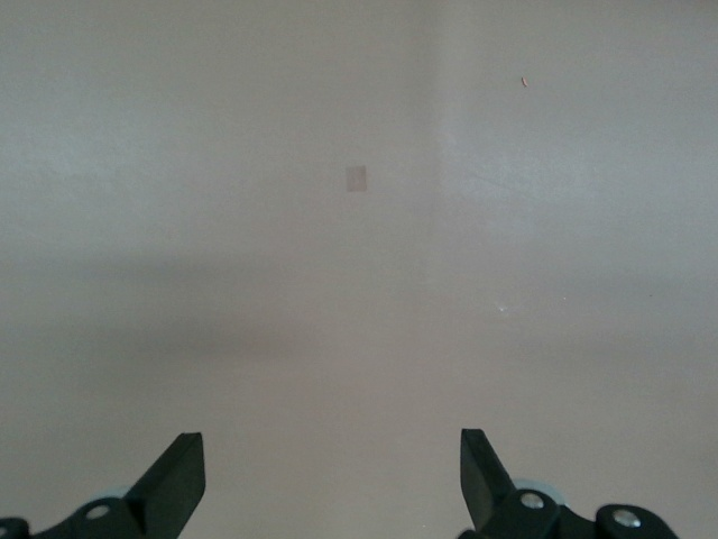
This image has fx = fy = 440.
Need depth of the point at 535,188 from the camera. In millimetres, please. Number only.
526
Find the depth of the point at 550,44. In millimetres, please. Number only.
498
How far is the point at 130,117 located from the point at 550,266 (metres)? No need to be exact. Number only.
0.53
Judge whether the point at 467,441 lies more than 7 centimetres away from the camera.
yep
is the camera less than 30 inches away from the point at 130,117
yep
